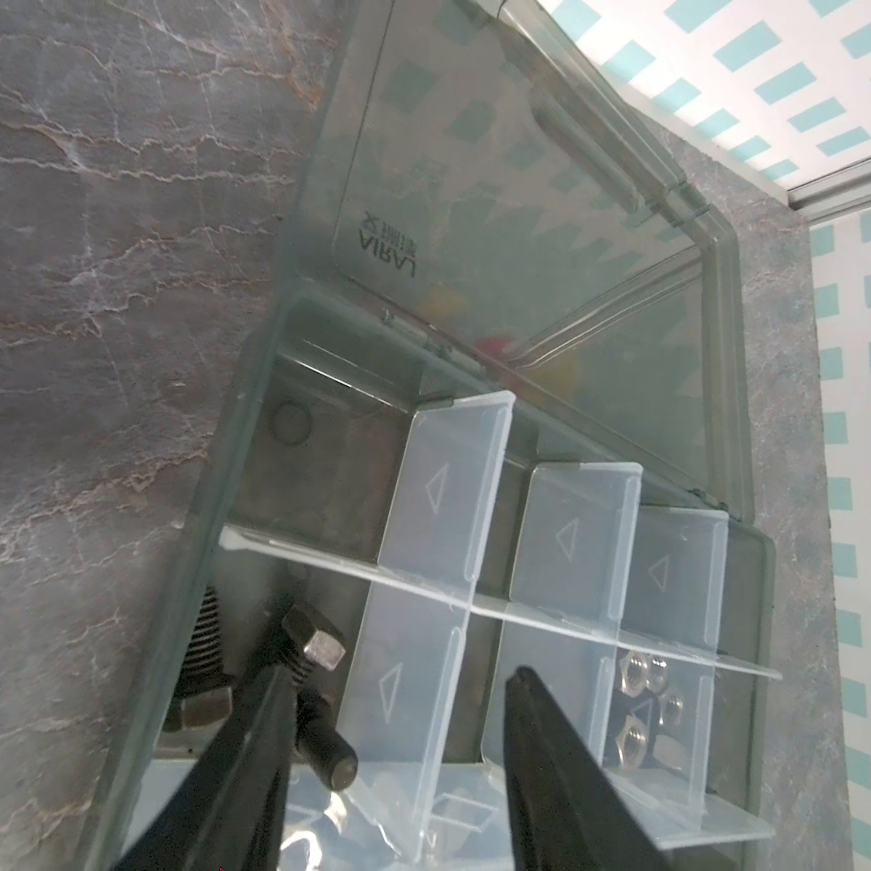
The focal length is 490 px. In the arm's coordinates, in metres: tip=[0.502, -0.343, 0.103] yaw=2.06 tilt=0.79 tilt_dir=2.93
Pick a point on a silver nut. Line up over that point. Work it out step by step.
Silver nut: at (310, 630)
Spot straight below the gripper: (390, 702)
Offset right in the image ≈ 0.012 m, after correcting for the viewing angle (in raw pixels, the point is left of the landing spot)
Offset up in the image ≈ -0.004 m
Image right, in the arm's axes = (cos(yaw), sin(yaw)) = (cos(2.06), sin(2.06)) = (-0.470, 0.883)
Image up, in the arm's axes = (-sin(yaw), cos(yaw)) = (-0.883, -0.470)
Move = offset right × image right + offset up × image up = 0.012 × (-0.470, 0.883) + (-0.004) × (-0.883, -0.470) = (-0.002, 0.012) m
New position = tip + move = (0.502, -0.343) + (-0.002, 0.012) = (0.500, -0.331) m
Distance to move = √((-0.002)² + 0.012²) = 0.012 m
Lined up before the move (within 0.02 m)? 0.012 < 0.02, so yes
